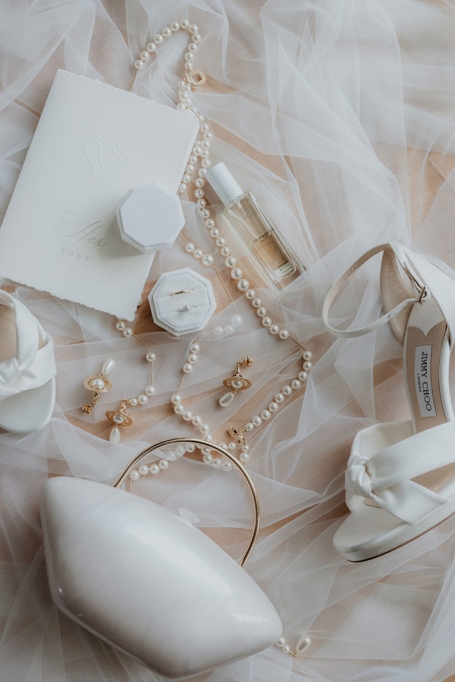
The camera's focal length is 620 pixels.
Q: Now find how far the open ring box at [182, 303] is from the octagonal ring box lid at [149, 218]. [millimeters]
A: They're about 72 mm apart.
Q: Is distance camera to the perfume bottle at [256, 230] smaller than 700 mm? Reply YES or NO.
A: YES.
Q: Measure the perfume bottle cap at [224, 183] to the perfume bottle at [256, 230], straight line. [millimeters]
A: Just about 45 mm.
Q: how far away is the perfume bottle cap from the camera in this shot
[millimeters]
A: About 491 mm.
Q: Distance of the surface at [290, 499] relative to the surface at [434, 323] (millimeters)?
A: Best guess: 183 mm.
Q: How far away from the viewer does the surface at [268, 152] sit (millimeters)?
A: About 519 mm from the camera.
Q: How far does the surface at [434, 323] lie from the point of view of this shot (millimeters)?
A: 491 mm, roughly.
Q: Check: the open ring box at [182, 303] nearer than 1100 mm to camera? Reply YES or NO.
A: YES.
